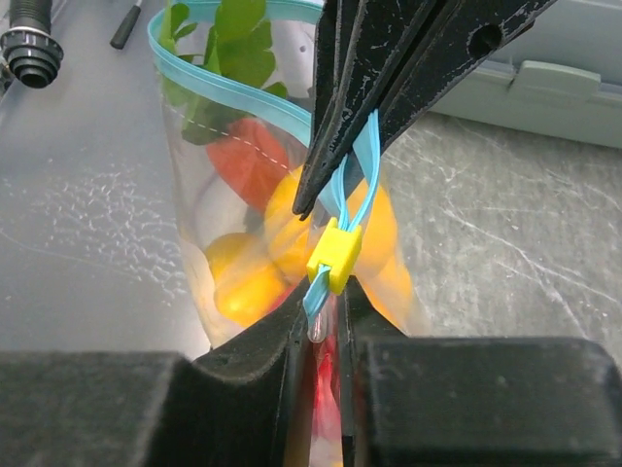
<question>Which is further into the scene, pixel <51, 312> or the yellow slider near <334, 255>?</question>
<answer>pixel <51, 312></answer>
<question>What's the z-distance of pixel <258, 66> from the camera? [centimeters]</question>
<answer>20.4</answer>
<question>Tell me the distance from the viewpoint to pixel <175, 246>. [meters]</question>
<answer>0.520</answer>
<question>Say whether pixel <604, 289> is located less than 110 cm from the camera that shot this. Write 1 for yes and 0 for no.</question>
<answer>1</answer>
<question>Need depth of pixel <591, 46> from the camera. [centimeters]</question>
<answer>42.8</answer>
